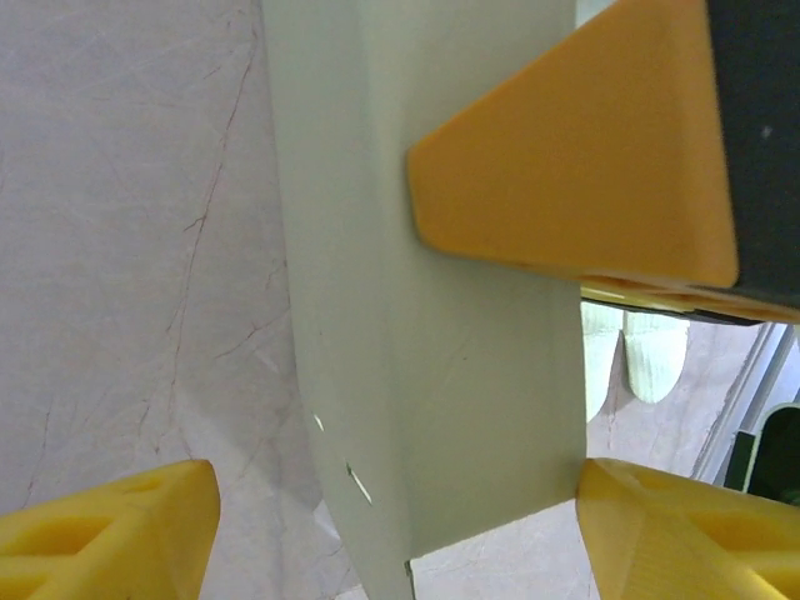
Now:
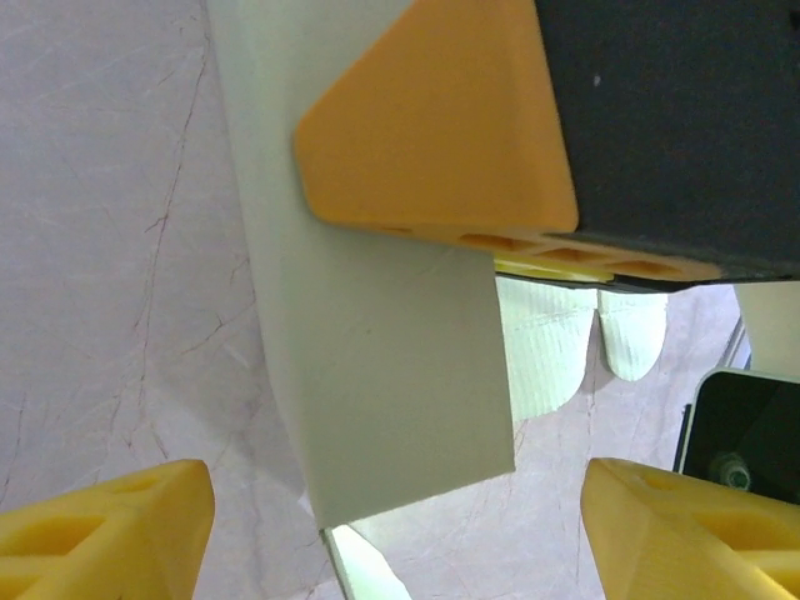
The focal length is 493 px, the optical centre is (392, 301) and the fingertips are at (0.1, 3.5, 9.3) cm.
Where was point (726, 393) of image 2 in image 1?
[792, 429]
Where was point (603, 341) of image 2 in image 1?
[626, 362]
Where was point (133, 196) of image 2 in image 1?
[171, 195]
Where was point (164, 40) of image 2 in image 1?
[211, 34]
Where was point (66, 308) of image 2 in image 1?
[99, 308]
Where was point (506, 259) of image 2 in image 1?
[597, 288]
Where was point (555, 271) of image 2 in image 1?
[636, 300]
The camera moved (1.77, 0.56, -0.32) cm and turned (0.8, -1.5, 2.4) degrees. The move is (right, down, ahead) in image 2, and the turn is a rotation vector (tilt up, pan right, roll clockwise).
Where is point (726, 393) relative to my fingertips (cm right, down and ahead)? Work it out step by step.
Same point in image 1: (792, 429)
Lens distortion: small
Corrected for the turn = (792, 429) rotated by (-0.8, 1.5, -2.4) degrees = (821, 422)
Shift in x = 821 − 726 = 95 px
Pixels from centre = 821 − 392 = 429 px
Depth = (focal length × move right − pixels from centre × move ahead) / shift = (493 × 1.77 − 429 × (-0.32)) / 95 = (872.61 − (-137.28)) / 95 = 1009.89 / 95 = 10.6 cm
Right of the camera = (x − centre x) × depth / focal length = (726 − 392) × 10.6 / 493 = 7.2 cm
Down from the camera = (y − centre y) × depth / focal length = (393 − 301) × 10.6 / 493 = 2.0 cm
Offset = (right, down, depth) − fingertips = (7.2, 2.0, 10.6) − (0.1, 3.5, 9.3) = (7.1, -1.5, 1.3) cm
Between the fingers? no
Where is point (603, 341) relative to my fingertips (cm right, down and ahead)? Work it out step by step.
Same point in image 1: (626, 362)
Lens distortion: small
Corrected for the turn = (626, 362) rotated by (-0.8, 1.5, -2.4) degrees = (645, 360)
Shift in x = 645 − 603 = 42 px
Pixels from centre = 645 − 392 = 253 px
Depth = (focal length × move right − pixels from centre × move ahead) / shift = (493 × 1.77 − 253 × (-0.32)) / 42 = (872.61 − (-80.96)) / 42 = 953.57 / 42 = 22.7 cm
Right of the camera = (x − centre x) × depth / focal length = (603 − 392) × 22.7 / 493 = 9.7 cm
Down from the camera = (y − centre y) × depth / focal length = (341 − 301) × 22.7 / 493 = 1.8 cm
Offset = (right, down, depth) − fingertips = (9.7, 1.8, 22.7) − (0.1, 3.5, 9.3) = (9.6, -1.7, 13.4) cm
Between the fingers? no
